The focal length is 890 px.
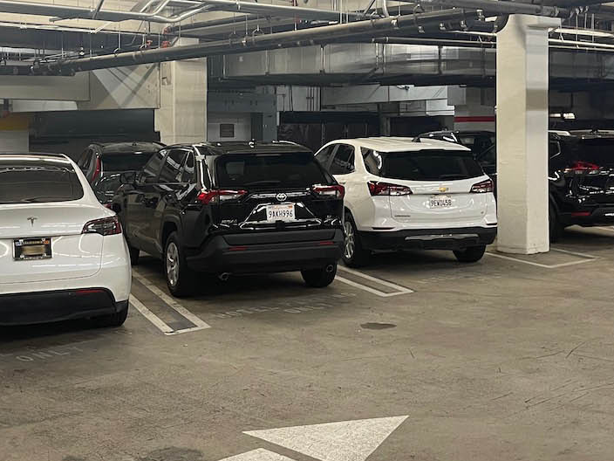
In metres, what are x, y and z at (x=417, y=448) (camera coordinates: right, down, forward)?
(0.59, 1.16, 4.95)

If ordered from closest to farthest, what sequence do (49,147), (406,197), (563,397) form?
(563,397) < (406,197) < (49,147)

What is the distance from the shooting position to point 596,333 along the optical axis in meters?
7.79

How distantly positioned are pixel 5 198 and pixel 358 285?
439cm

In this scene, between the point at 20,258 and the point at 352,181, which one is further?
the point at 352,181

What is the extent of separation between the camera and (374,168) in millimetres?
10947

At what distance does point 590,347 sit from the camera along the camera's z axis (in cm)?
732

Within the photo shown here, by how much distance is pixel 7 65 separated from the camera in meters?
22.1

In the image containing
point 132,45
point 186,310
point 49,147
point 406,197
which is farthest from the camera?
point 49,147

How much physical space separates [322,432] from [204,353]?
6.88 feet

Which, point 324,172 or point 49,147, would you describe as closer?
point 324,172

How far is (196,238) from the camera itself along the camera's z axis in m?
8.91

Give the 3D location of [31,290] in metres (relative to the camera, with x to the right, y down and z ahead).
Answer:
(-2.09, 0.45, 6.70)

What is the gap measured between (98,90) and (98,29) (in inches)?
254

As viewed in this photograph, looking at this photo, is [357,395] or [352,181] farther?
[352,181]

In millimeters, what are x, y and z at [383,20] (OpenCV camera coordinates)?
(1093, -3012, 12573)

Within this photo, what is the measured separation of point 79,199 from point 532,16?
7.90 meters

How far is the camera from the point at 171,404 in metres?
5.70

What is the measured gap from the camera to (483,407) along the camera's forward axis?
224 inches

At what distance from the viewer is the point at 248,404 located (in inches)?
225

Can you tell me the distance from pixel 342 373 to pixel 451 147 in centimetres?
538

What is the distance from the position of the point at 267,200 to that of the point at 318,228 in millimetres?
666

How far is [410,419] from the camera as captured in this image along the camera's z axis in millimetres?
5435
